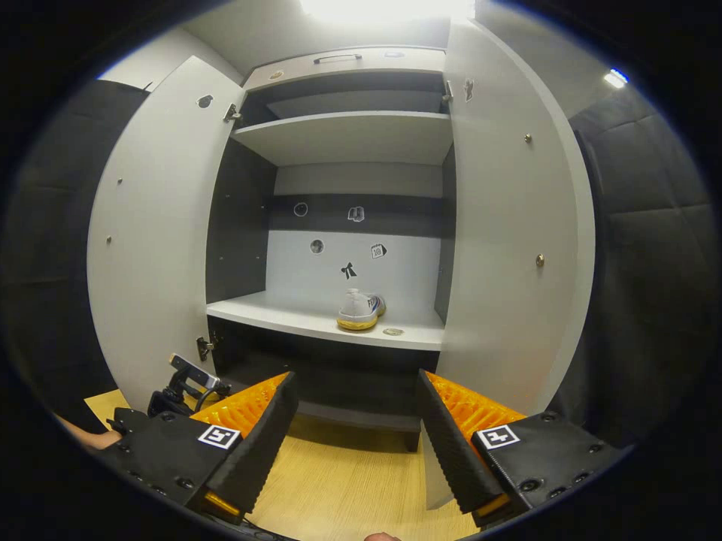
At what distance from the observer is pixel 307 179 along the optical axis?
25.50 inches

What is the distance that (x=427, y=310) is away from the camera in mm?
590

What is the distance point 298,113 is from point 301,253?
0.482m

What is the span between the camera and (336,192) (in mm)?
638

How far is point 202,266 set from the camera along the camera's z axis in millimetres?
412

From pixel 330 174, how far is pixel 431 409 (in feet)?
2.215

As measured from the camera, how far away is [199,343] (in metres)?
0.394

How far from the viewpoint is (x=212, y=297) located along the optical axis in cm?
45.3

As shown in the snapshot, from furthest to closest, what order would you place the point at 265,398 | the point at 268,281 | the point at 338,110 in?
the point at 268,281, the point at 338,110, the point at 265,398

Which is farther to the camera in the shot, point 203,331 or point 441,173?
point 441,173

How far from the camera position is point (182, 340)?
35.0 centimetres

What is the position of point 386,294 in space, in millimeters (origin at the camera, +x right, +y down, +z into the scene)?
(68, 74, 641)

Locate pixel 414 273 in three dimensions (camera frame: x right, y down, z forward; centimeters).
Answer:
(14.0, 1.0, 62.6)

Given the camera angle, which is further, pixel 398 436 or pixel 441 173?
pixel 441 173

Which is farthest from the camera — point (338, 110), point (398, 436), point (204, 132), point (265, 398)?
point (338, 110)

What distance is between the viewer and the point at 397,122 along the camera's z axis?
1.278ft

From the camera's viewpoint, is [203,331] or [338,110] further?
[338,110]

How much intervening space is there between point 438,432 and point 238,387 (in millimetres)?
491

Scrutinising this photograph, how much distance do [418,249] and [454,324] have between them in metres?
0.343

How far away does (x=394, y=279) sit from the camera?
63.4 centimetres

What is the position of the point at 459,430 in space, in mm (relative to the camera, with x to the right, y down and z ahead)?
(41, 74, 72)

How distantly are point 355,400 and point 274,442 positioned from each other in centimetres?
41.3

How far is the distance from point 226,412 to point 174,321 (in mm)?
378
